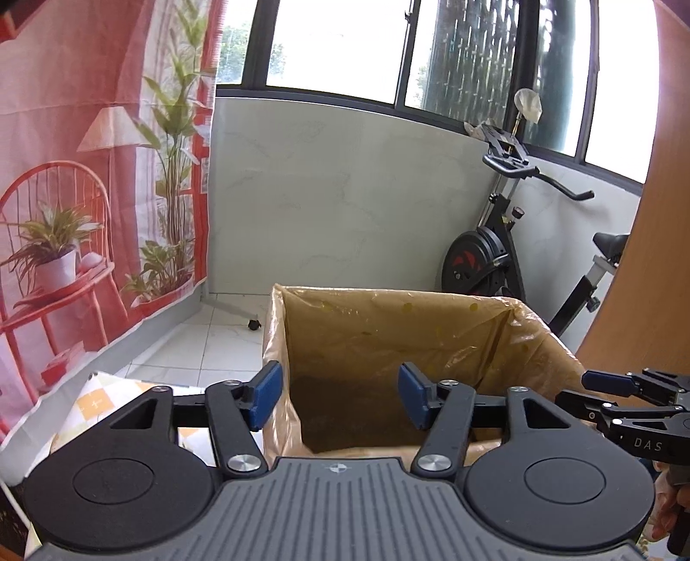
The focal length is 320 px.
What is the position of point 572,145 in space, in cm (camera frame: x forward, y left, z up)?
(106.4, -103.0, 64.9)

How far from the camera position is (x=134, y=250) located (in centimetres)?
81.3

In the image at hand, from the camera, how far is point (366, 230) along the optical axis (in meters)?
1.469

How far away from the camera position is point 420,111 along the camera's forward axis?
53.13 inches

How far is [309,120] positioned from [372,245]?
0.631m

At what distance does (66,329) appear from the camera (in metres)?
0.602

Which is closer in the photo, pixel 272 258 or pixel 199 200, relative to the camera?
pixel 199 200

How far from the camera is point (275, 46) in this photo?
1.164m

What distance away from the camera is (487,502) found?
0.152 ft

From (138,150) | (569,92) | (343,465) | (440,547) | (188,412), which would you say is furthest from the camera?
(569,92)

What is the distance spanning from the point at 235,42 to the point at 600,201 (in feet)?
5.360

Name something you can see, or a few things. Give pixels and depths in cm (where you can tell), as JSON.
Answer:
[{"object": "clear plastic bag", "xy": [535, 341]}, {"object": "cardboard box", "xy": [388, 341], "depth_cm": 31.8}]

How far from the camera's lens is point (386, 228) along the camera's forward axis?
1.482 m

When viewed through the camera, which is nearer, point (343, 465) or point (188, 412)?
point (343, 465)

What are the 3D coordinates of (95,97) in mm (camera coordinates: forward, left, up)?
(511, 584, 468)

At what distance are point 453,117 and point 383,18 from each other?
2.076 feet

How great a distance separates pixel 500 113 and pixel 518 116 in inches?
8.51

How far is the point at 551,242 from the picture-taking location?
43.12 inches
